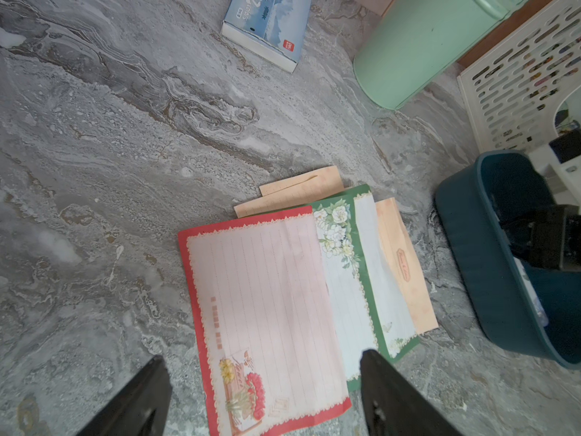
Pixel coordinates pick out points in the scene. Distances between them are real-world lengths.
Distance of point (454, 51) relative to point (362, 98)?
About 10.7cm.
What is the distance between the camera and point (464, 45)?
About 29.6cm.
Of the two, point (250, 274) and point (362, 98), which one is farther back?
Point (362, 98).
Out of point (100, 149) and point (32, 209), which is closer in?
Point (32, 209).
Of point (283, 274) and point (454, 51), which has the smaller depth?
Point (283, 274).
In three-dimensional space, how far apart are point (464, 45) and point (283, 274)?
About 31.0cm.
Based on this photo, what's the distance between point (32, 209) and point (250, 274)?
About 17.5cm.
